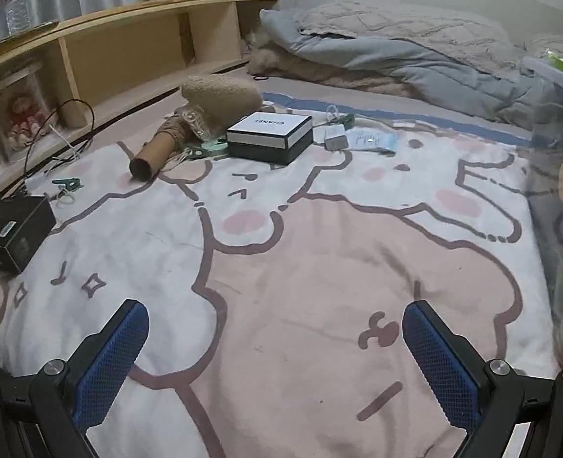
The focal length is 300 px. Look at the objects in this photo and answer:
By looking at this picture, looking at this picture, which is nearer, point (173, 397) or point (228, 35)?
point (173, 397)

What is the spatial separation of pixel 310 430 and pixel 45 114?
831mm

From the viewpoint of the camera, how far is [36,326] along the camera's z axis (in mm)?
203

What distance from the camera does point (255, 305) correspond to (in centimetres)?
23.9

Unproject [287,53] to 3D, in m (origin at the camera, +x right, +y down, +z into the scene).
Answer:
(0.021, -0.538, 0.818)

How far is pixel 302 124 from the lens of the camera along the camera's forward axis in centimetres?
45.8

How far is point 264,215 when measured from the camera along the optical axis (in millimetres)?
338

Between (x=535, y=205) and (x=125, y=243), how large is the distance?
1.690ft

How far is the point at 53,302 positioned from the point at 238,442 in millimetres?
218

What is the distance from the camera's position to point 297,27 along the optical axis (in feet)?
2.56

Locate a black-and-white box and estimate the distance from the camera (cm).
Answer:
(269,137), 43.4 cm

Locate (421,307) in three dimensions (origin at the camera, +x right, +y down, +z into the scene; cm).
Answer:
(5.3, 3.0, 10.3)

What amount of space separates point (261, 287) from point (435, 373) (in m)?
0.19

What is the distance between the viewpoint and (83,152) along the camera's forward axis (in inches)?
21.32

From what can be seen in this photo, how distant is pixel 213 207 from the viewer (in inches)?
14.16

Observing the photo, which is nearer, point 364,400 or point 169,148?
point 364,400

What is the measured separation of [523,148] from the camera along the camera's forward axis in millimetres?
385

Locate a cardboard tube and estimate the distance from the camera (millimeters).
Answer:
(152, 161), 411 millimeters

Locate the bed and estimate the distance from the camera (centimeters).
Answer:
(323, 271), 26.3 centimeters

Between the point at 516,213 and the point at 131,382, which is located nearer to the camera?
the point at 131,382
